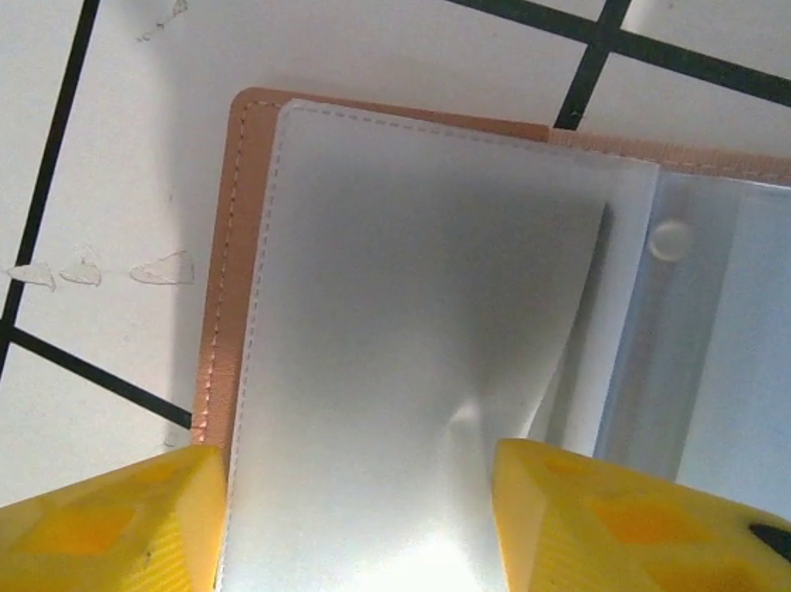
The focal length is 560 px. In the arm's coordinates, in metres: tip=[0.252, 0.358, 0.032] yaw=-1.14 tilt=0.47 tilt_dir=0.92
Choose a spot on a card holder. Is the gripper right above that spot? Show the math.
Card holder: pixel (387, 276)
Going straight down, the gripper lands at: (369, 446)
Error right in the picture ≈ 0.005 m
Error up in the picture ≈ 0.032 m
Picture right, in the arm's axes = (cos(yaw), sin(yaw)) = (cos(-1.14), sin(-1.14)) = (0.418, -0.909)
Picture up, in the arm's axes = (-sin(yaw), cos(yaw)) = (0.909, 0.418)
Move = error right * picture right + error up * picture up = 0.005 * (0.418, -0.909) + 0.032 * (0.909, 0.418) = (0.031, 0.009) m
Goal = tip + move = (0.252, 0.358) + (0.031, 0.009) = (0.283, 0.367) m
Length of the move = sqrt(0.031^2 + 0.009^2) = 0.032 m
Lined up (within 0.02 m)? 0.032 >= 0.02, so no
